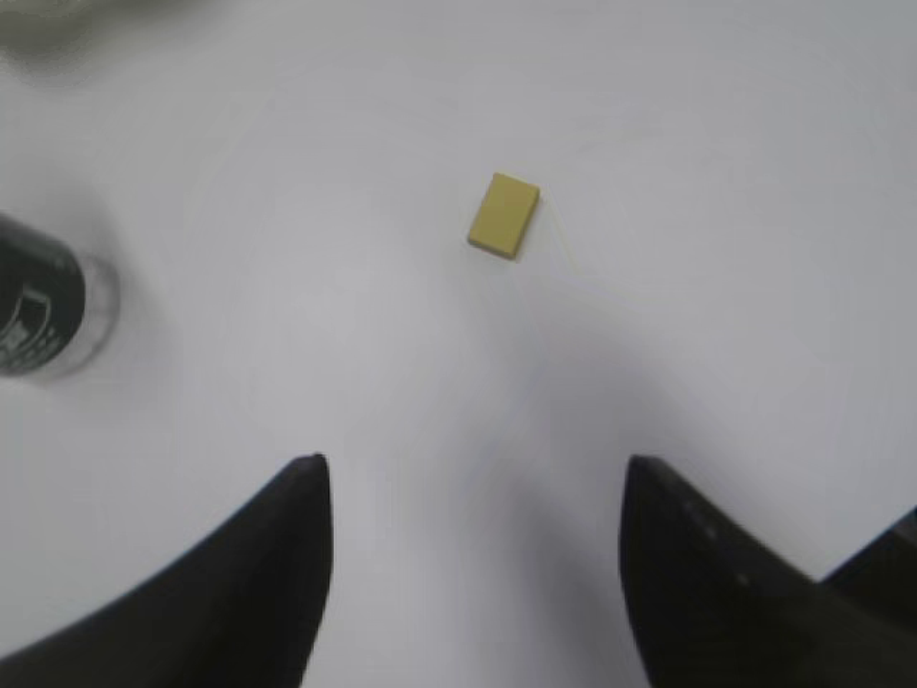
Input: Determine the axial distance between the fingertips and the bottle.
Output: 135mm
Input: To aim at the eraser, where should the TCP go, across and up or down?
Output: Right: 15mm, up: 11mm
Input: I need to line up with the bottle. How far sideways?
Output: Left: 151mm
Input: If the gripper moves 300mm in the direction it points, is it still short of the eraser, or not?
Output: Nope
